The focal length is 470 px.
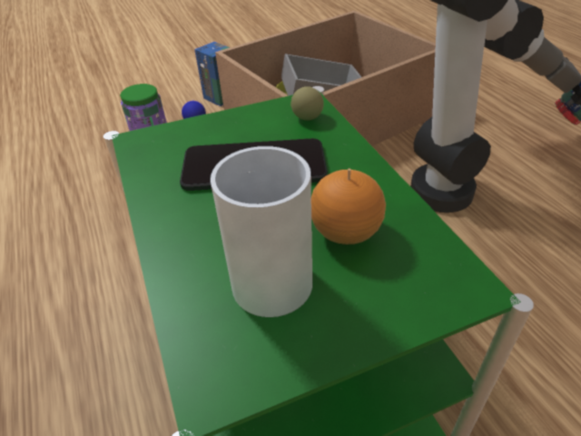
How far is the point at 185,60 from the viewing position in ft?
4.626

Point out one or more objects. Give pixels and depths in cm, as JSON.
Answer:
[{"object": "mug", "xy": [266, 230], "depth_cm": 30.7}, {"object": "ball", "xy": [192, 109], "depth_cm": 109.4}]

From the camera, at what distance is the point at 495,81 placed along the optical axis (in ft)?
4.088

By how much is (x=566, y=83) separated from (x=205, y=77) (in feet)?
2.616

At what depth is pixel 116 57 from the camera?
144.1 centimetres

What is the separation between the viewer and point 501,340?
394 millimetres

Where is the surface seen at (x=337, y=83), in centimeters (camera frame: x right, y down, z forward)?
(11.5, -33.2, 115.8)

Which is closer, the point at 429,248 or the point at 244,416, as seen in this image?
the point at 244,416

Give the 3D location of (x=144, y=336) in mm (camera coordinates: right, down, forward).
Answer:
(-214, 174, 702)

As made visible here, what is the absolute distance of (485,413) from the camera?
1.940 ft

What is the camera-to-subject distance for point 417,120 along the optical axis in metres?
1.090

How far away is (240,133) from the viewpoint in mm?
567

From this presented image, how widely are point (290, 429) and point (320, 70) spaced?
0.889 metres

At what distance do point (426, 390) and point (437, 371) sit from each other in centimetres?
2.5

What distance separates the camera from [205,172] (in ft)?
1.639

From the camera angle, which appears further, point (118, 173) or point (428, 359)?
point (118, 173)

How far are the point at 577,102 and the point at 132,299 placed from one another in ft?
2.913

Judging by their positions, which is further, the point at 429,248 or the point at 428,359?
the point at 428,359
